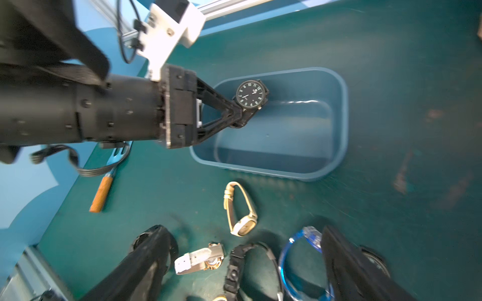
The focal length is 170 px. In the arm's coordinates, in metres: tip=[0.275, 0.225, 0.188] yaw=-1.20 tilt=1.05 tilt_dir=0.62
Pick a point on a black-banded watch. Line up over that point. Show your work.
Black-banded watch: at (250, 268)
Spot straight below the gripper: (287, 248)
Gap right in the picture ≈ -0.061 m
Gap up in the picture ≈ -0.024 m
Picture right, in the arm's axes = (cos(yaw), sin(yaw)) = (cos(-1.20), sin(-1.20)) = (0.362, -0.932)
Picture up, in the arm's axes = (-sin(yaw), cos(yaw)) = (0.932, 0.362)
Move = gap right · picture right + gap up · picture up = -0.061 · (0.362, -0.932) + (-0.024) · (0.932, 0.362) = (-0.044, 0.048) m
Goal = tip + move = (0.275, 0.225) + (-0.044, 0.048) = (0.231, 0.273) m
Distance to move = √((-0.044)² + 0.048²) = 0.065 m
Already lined up (within 0.02 m)? 0.065 ≥ 0.02, so no
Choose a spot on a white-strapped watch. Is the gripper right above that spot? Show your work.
White-strapped watch: at (197, 260)
Spot straight below the gripper: (287, 248)
Gap right in the picture ≈ -0.116 m
Gap up in the picture ≈ -0.014 m
Picture right, in the arm's axes = (cos(yaw), sin(yaw)) = (cos(-1.20), sin(-1.20)) = (0.362, -0.932)
Picture up, in the arm's axes = (-sin(yaw), cos(yaw)) = (0.932, 0.362)
Move = gap right · picture right + gap up · picture up = -0.116 · (0.362, -0.932) + (-0.014) · (0.932, 0.362) = (-0.055, 0.103) m
Goal = tip + move = (0.275, 0.225) + (-0.055, 0.103) = (0.220, 0.328) m
Distance to move = √((-0.055)² + 0.103²) = 0.117 m
Lined up (within 0.02 m)? 0.117 ≥ 0.02, so no
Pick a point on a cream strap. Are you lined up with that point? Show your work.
Cream strap: at (239, 205)
Spot straight below the gripper: (287, 248)
Gap right in the picture ≈ -0.078 m
Gap up in the picture ≈ 0.059 m
Picture right, in the arm's axes = (cos(yaw), sin(yaw)) = (cos(-1.20), sin(-1.20)) = (0.362, -0.932)
Picture up, in the arm's axes = (-sin(yaw), cos(yaw)) = (0.932, 0.362)
Move = gap right · picture right + gap up · picture up = -0.078 · (0.362, -0.932) + 0.059 · (0.932, 0.362) = (0.027, 0.094) m
Goal = tip + move = (0.275, 0.225) + (0.027, 0.094) = (0.302, 0.319) m
Distance to move = √(0.027² + 0.094²) = 0.098 m
Lined up (within 0.02 m)? 0.098 ≥ 0.02, so no
